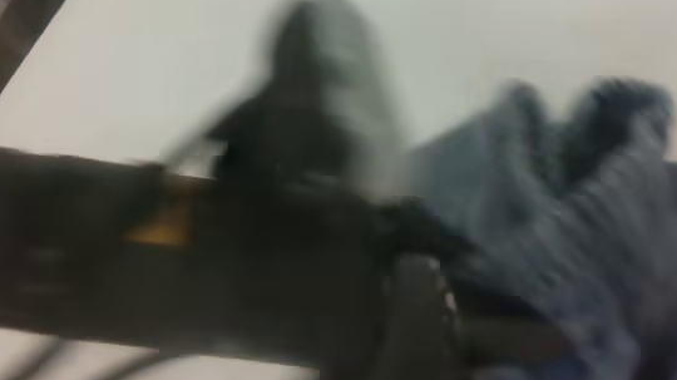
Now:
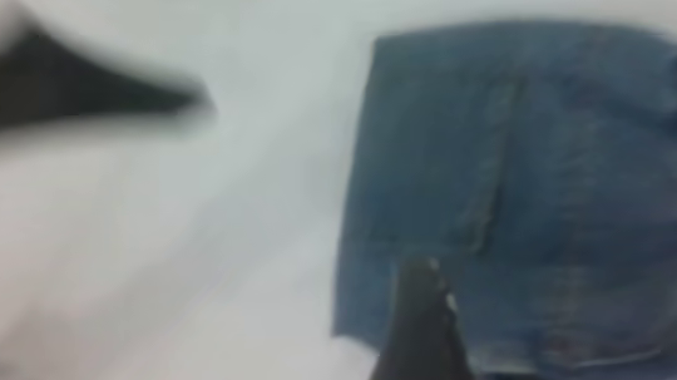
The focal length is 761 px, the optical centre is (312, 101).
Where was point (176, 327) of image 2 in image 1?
out of view
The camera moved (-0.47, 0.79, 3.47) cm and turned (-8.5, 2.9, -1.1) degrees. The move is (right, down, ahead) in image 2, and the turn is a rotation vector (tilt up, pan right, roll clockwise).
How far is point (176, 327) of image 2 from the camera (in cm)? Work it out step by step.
Same point in image 1: out of view, so can't triangulate
Depth by eye ≈ 51.4 cm
